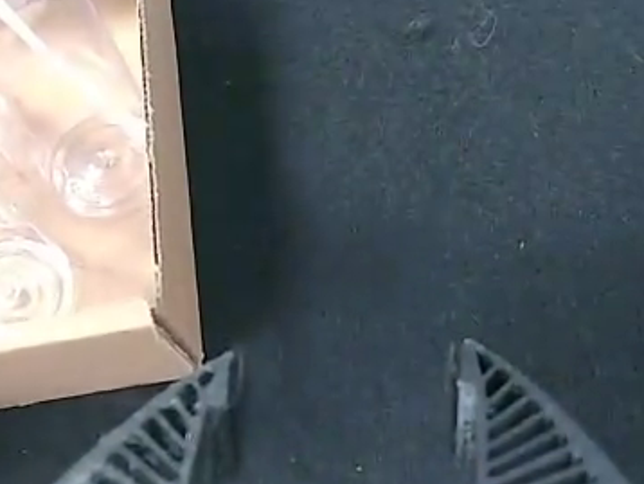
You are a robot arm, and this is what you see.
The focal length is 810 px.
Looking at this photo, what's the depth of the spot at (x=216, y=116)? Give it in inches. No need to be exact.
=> The camera sees the spot at (x=216, y=116) at a depth of 10 in.
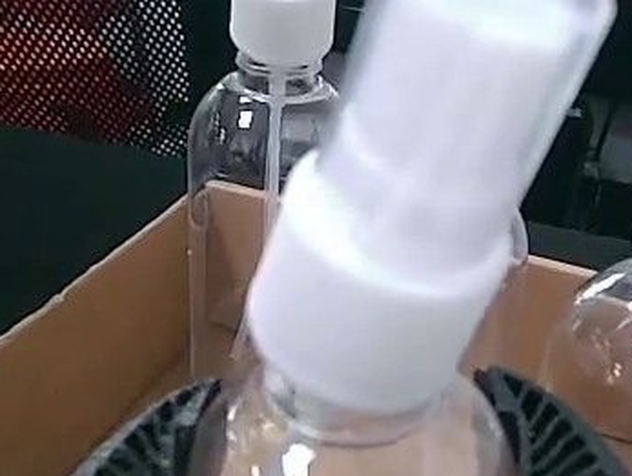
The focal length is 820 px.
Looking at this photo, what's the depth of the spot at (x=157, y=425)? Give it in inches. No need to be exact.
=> The camera sees the spot at (x=157, y=425) at a depth of 4 in.
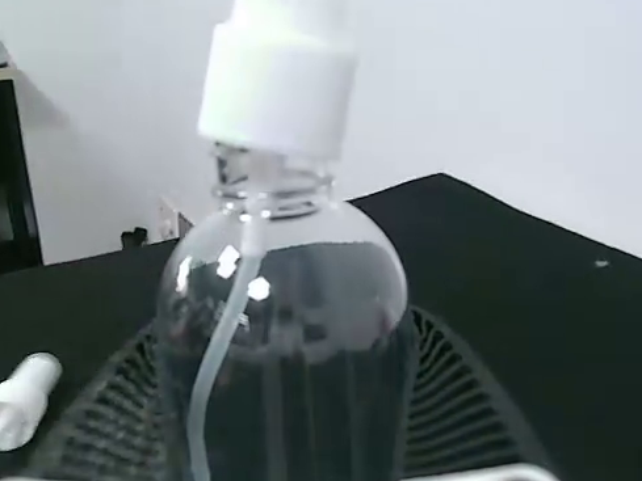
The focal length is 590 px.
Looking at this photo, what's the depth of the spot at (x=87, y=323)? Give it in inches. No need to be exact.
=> The camera sees the spot at (x=87, y=323) at a depth of 11 in.
